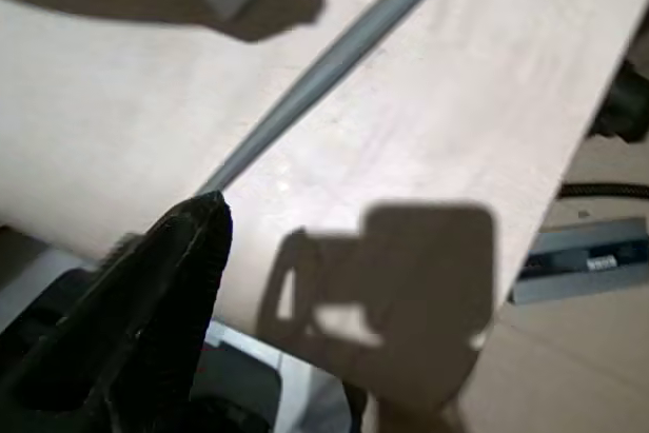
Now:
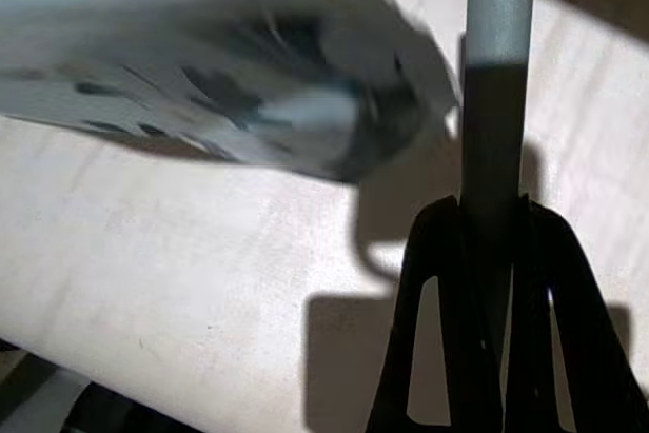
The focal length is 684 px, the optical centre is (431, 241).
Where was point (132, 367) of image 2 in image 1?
[7, 169]
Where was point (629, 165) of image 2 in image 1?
out of view
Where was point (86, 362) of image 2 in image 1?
out of view
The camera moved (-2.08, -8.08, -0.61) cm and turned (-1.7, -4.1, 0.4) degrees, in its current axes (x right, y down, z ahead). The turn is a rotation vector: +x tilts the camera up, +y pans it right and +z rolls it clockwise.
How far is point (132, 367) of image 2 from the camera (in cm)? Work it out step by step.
Same point in image 1: (7, 169)
Lens distortion: small
Corrected for the turn = (7, 169) rotated by (1.7, 4.1, -0.4) degrees = (70, 154)
Shift in y = 154 - 367 = -213 px
Pixels from centre = 154 - 241 = -87 px
Depth = (focal length · move down - pixels from centre · move ahead) / shift = (684 · (-8.08) - (-87) · (-0.61)) / (-213) = (-5526.72 - 53.07) / (-213) = -5579.79 / (-213) = 26.2 cm
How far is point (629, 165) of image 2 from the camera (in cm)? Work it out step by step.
Same point in image 1: out of view, so can't triangulate
Depth by eye ≈ 25.3 cm
